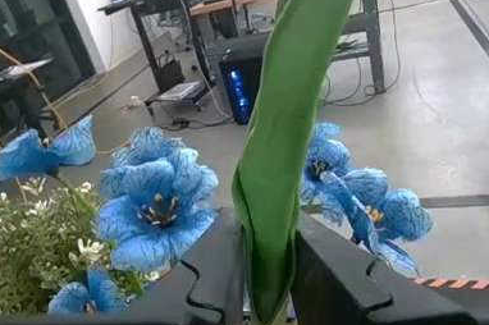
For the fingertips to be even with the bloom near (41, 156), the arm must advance 19 millimetres.
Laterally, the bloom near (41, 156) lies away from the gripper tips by 67 millimetres to the left.
